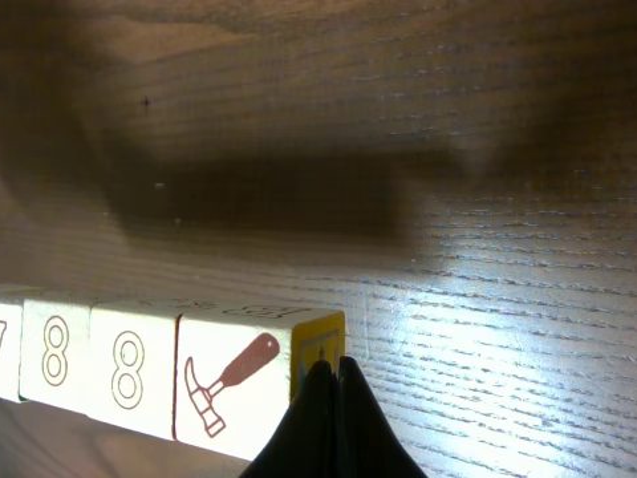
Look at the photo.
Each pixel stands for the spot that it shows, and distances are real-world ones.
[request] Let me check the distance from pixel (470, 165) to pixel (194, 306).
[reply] Close to 0.088 metres.
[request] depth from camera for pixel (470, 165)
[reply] Roughly 0.126 metres.
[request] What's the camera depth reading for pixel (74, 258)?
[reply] The depth is 0.233 metres.
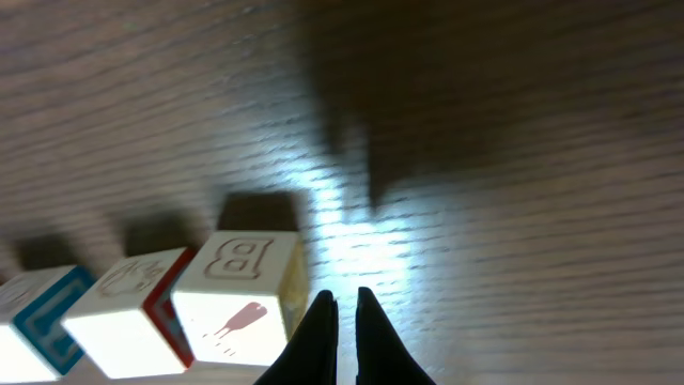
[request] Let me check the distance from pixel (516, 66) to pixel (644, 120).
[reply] Close to 0.036 metres.
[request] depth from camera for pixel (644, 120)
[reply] Roughly 0.086 metres.
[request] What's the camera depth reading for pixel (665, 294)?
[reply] The depth is 0.110 metres.
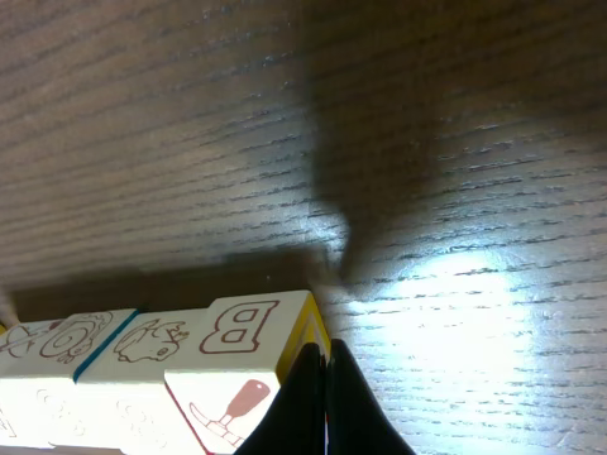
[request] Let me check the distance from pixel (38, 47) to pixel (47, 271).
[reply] Close to 0.072 metres.
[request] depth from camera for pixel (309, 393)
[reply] Roughly 0.069 metres.
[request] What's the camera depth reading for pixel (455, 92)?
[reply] The depth is 0.078 metres.
